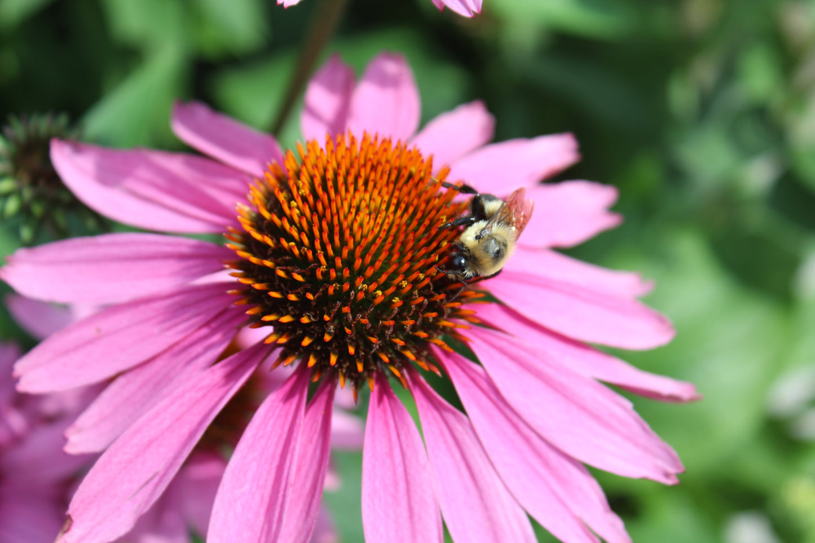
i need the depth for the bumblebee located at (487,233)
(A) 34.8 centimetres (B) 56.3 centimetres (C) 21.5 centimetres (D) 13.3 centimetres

D

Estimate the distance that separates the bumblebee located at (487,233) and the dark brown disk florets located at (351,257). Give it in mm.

17 millimetres

